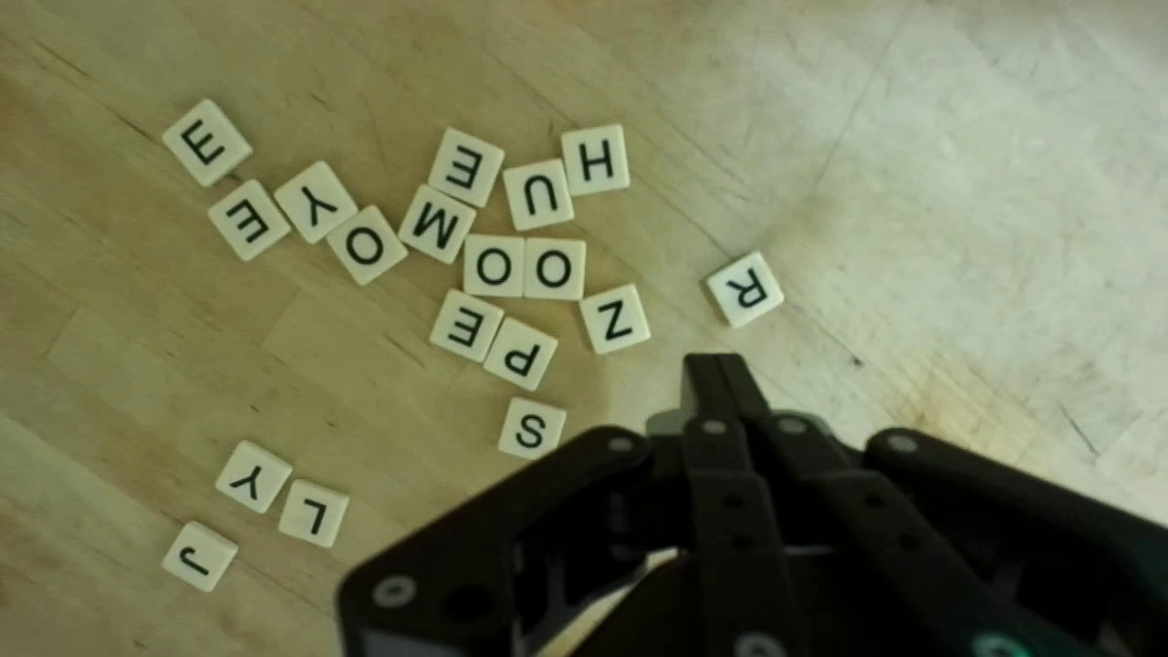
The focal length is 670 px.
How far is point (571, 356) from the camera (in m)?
0.218
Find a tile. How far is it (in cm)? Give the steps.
Location: (204, 140)
Opposite edges: (182, 164), (231, 123)
Apparent size = sqrt((231 - 182)^2 + (164 - 123)^2) = 64 px
Physical size ≈ 2.0 cm
Depth = focal length * physical size / apparent size = 670 * 2.0 / 64 = 20.9 cm
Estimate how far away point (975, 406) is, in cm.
22.4
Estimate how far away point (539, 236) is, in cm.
21.0
